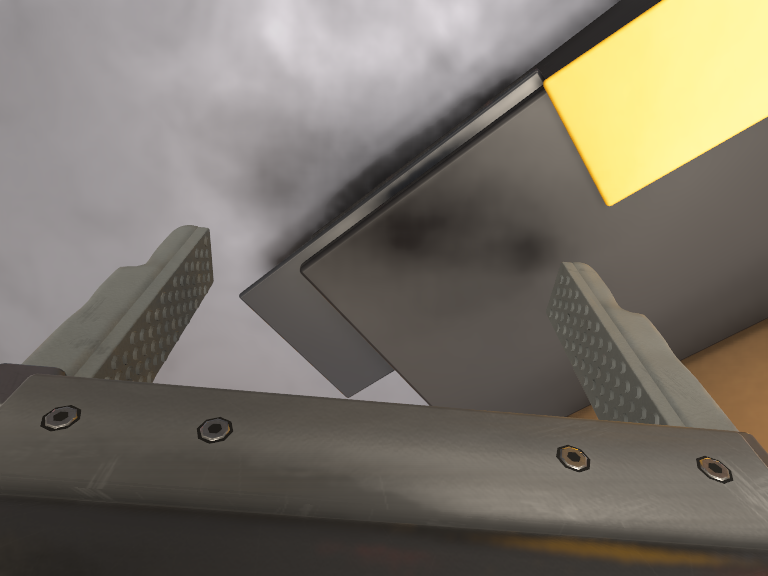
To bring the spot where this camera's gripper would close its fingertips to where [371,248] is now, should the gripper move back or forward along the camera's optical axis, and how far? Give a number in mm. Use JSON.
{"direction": "forward", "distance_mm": 24}

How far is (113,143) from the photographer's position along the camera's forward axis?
0.206 m

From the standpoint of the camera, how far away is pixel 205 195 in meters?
0.216

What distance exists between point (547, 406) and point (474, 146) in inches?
4.82

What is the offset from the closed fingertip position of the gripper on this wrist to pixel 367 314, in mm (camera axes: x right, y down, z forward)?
(-7, 16, 39)

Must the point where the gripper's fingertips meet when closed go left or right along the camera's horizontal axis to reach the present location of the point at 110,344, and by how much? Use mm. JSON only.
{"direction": "left", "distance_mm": 56}

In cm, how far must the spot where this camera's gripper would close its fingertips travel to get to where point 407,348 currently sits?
5.7

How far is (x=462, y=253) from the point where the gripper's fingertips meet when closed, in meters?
0.038

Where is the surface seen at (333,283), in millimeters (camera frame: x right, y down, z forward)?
(-20, -2, 196)

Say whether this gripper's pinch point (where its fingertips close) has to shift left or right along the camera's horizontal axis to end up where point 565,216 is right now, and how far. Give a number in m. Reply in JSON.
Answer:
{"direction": "right", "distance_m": 0.064}

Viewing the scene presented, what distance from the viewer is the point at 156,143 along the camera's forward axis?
206mm

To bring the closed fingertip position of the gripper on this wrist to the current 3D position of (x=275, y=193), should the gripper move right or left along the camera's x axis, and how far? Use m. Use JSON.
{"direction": "left", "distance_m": 0.047}

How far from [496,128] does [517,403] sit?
0.398 ft

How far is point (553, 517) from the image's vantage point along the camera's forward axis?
0.206 feet

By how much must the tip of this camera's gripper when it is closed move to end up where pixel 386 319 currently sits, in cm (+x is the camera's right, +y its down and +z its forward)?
(0.1, 1.8, 4.0)

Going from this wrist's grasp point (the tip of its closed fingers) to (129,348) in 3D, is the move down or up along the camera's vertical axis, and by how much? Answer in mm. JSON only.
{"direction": "down", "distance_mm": 18}

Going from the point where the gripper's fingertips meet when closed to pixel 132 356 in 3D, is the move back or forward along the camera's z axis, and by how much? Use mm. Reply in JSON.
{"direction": "back", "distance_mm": 53}

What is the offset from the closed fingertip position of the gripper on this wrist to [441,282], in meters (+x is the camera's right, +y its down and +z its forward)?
(0.022, 0.003, 0.030)

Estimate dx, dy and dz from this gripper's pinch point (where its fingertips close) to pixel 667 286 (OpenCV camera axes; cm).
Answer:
(10.8, 0.5, 2.8)

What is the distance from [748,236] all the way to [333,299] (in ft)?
0.506
